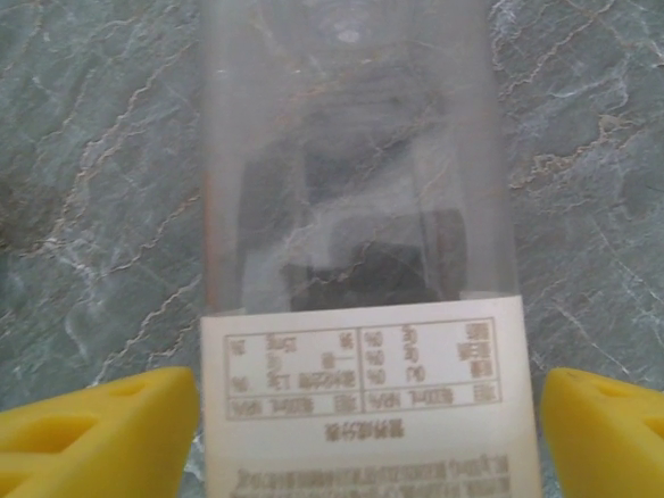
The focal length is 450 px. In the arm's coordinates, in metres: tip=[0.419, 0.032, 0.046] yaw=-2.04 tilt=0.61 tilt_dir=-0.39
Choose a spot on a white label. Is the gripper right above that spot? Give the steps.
White label: at (384, 401)
Spot straight below the gripper: (370, 388)
Offset right in the picture ≈ 0.004 m
Offset up in the picture ≈ 0.006 m, ignoring height (the point only appears below the landing spot because of the viewpoint)
Picture right, in the arm's axes = (cos(yaw), sin(yaw)) = (cos(-2.04), sin(-2.04)) = (-0.452, -0.892)
Picture up, in the arm's axes = (-sin(yaw), cos(yaw)) = (0.892, -0.452)
Move = offset right · picture right + offset up · picture up = 0.004 · (-0.452, -0.892) + 0.006 · (0.892, -0.452) = (0.004, -0.006) m
New position = tip + move = (0.419, 0.032) + (0.004, -0.006) = (0.423, 0.026) m
Distance to move = √(0.004² + (-0.006)²) = 0.007 m
Lined up (within 0.02 m)? 0.007 < 0.02, so yes
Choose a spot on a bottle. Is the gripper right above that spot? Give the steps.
Bottle: at (357, 188)
Spot straight below the gripper: (370, 388)
Offset right in the picture ≈ -0.005 m
Offset up in the picture ≈ 0.049 m
Picture right, in the arm's axes = (cos(yaw), sin(yaw)) = (cos(-2.04), sin(-2.04)) = (-0.452, -0.892)
Picture up, in the arm's axes = (-sin(yaw), cos(yaw)) = (0.892, -0.452)
Move = offset right · picture right + offset up · picture up = -0.005 · (-0.452, -0.892) + 0.049 · (0.892, -0.452) = (0.046, -0.018) m
New position = tip + move = (0.419, 0.032) + (0.046, -0.018) = (0.465, 0.014) m
Distance to move = √(0.046² + (-0.018)²) = 0.049 m
Lined up (within 0.02 m)? 0.049 ≥ 0.02, so no
